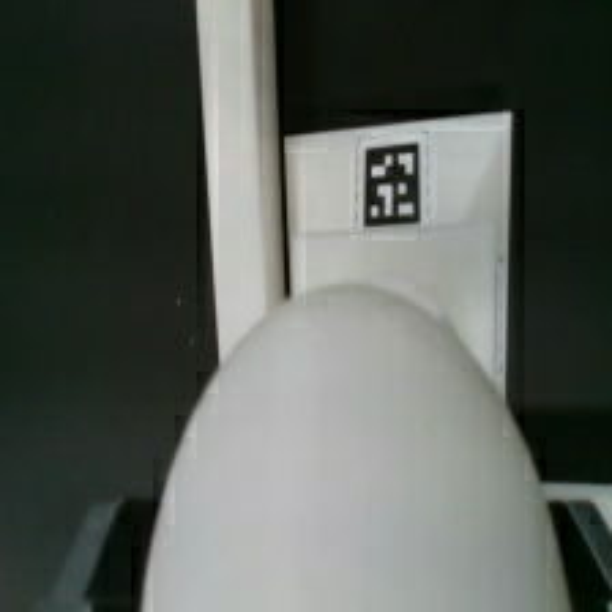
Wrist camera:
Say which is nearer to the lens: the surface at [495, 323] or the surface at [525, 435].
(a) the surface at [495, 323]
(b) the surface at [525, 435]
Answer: (a)
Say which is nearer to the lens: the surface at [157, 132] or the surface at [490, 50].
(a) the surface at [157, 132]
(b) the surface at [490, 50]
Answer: (b)
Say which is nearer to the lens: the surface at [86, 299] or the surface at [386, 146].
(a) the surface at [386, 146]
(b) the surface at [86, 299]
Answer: (a)
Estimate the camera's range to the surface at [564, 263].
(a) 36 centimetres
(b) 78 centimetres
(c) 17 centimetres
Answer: (c)
